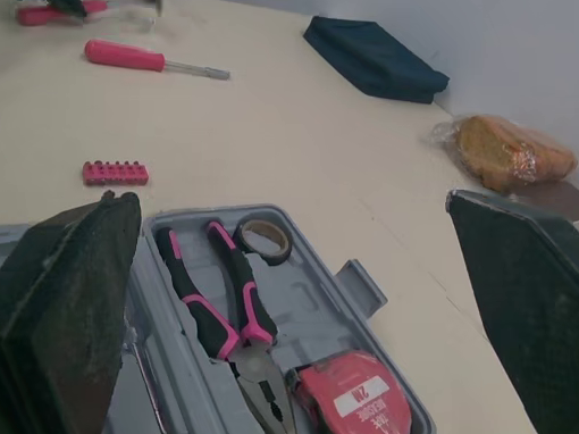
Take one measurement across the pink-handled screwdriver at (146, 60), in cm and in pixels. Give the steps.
Real span ≈ 17.4 cm
Edges: (85, 48), (229, 77)
Span in pixels = √((229 − 85)² + (77 − 48)²) = 147 px
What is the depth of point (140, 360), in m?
0.230
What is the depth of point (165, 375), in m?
0.226
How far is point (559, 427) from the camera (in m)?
0.065
